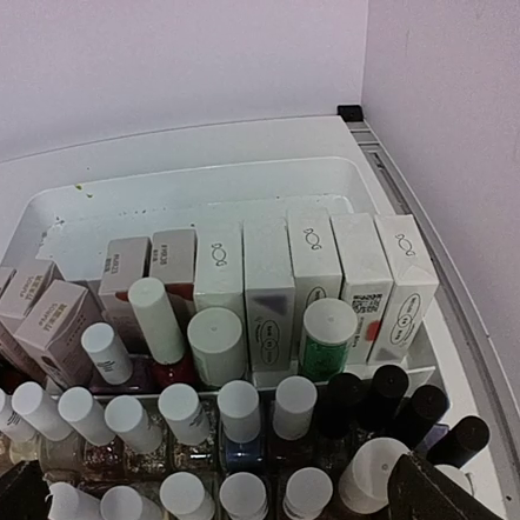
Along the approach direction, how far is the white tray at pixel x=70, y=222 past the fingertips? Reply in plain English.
Along the gripper's pointing direction, the white tray at pixel x=70, y=222 lies ahead of the fingertips by 26.1 cm.

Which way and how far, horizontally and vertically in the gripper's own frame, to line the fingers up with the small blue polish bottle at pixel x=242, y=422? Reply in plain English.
The sideways and vertical offset from the gripper's axis to the small blue polish bottle at pixel x=242, y=422 is 1.0 cm right and 2.3 cm down.

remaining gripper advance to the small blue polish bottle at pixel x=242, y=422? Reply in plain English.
In the pointing direction, the distance still to close between the jaws and the small blue polish bottle at pixel x=242, y=422 is 4.6 cm.

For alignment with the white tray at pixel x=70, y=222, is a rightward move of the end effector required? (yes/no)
no

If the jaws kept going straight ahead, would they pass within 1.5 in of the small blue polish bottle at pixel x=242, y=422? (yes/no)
yes

